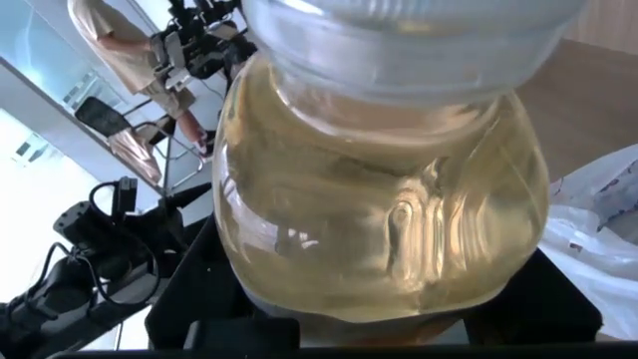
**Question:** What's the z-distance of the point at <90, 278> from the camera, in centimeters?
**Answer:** 49.4 cm.

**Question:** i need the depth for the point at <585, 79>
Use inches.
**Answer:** 27.4 in.

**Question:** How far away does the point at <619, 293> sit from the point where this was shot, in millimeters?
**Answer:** 358 mm.

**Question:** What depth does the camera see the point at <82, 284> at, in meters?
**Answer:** 0.487 m.

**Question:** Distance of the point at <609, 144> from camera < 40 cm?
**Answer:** No.

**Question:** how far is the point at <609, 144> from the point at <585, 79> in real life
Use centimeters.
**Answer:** 20.7 cm.

